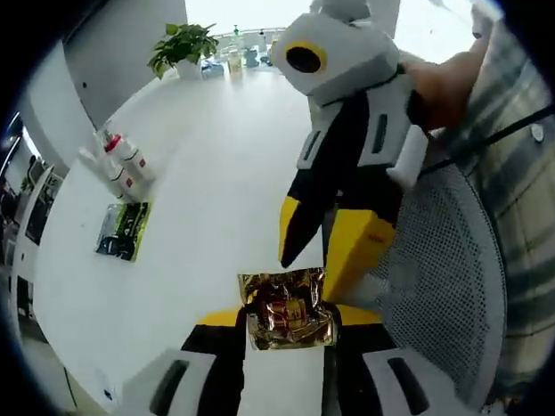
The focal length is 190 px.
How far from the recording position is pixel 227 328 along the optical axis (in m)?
0.079

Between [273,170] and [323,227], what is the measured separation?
13.5 cm

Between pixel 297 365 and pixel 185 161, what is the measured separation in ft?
1.329

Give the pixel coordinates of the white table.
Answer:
[216, 192]

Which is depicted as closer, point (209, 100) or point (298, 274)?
point (298, 274)

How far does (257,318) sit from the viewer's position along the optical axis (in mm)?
106

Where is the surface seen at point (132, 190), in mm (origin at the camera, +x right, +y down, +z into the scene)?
(-278, -40, 281)

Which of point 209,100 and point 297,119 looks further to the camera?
point 209,100

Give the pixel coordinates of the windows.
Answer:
[260, 14]

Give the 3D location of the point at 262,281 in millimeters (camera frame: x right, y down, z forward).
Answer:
(-10, 44, 109)

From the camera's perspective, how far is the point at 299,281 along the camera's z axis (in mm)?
106

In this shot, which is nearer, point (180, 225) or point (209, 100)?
point (180, 225)

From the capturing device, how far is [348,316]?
8.3cm

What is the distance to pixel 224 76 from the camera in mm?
665

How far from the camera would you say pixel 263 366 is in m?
0.168

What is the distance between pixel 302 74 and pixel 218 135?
0.334 metres

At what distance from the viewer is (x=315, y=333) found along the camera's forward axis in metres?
0.095

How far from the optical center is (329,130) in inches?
4.59

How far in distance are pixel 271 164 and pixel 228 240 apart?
0.514 ft
